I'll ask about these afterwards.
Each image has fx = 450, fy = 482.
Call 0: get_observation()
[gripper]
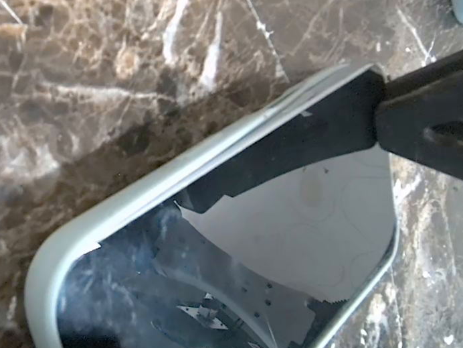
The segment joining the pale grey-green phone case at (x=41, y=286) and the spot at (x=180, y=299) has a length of 3.6 cm.
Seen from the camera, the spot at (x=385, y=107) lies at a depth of 17.7 cm.
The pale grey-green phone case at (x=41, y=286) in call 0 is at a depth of 8.5 cm.
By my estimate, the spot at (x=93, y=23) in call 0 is 10.4 cm from the camera.
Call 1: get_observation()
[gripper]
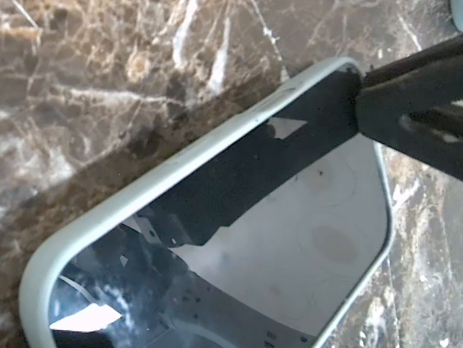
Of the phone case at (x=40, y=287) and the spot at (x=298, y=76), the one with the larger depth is the spot at (x=298, y=76).
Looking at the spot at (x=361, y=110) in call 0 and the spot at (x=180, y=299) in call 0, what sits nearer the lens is the spot at (x=180, y=299) in call 0.
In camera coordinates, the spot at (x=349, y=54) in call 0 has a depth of 20.1 cm.
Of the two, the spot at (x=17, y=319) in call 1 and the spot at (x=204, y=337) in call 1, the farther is the spot at (x=204, y=337) in call 1.
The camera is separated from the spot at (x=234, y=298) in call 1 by 14.1 cm.
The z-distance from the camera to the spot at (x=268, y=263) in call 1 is 15.4 cm.
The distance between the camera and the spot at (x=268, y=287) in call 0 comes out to 13.9 cm.
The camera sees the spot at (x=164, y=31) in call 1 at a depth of 12.3 cm.
